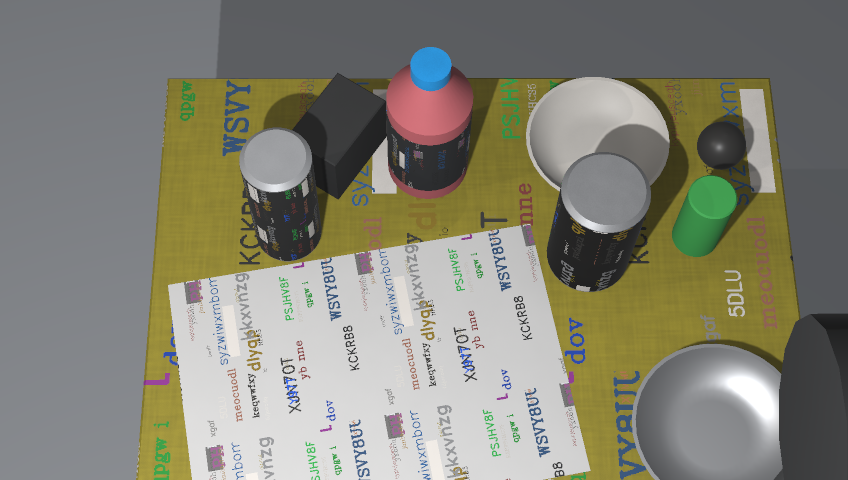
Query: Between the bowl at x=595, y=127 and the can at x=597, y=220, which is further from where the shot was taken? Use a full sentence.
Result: Between the bowl at x=595, y=127 and the can at x=597, y=220, the one that lies farther from the camera is the bowl.
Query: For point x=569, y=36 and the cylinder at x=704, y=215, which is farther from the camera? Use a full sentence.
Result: Of the pair point x=569, y=36 and the cylinder at x=704, y=215, the one farther out is point x=569, y=36.
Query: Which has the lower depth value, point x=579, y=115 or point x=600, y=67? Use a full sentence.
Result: Between point x=579, y=115 and point x=600, y=67, the one more in the foreground is point x=579, y=115.
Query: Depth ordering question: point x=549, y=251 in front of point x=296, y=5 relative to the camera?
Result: yes
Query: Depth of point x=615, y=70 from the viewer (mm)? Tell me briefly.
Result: The distance from the camera to point x=615, y=70 is 2054 millimeters.
